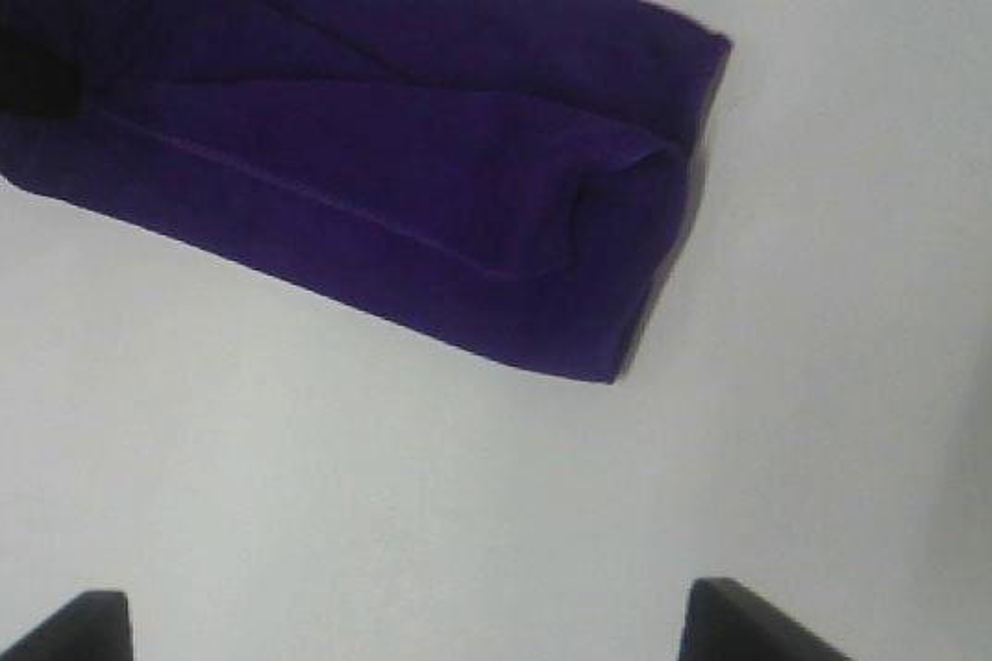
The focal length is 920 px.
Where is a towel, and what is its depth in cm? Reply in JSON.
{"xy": [365, 176], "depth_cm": 36.8}
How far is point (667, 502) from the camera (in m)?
0.356
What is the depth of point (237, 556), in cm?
40.1
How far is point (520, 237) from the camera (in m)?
0.350
